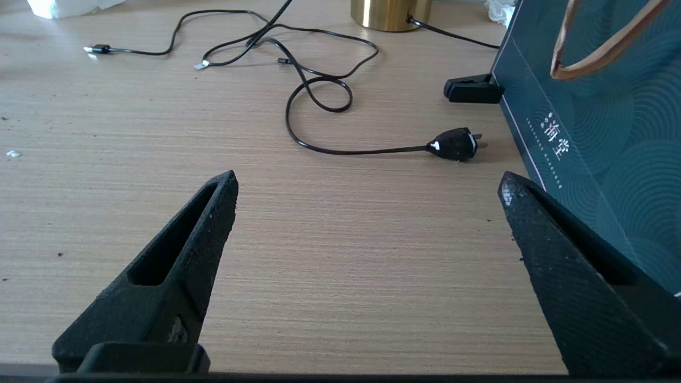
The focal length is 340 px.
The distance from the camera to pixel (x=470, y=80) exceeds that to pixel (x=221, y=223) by 307 mm.
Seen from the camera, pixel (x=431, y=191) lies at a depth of 330 mm.
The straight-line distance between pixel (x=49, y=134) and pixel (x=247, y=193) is 235 mm.
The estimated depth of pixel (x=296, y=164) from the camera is 346 mm.
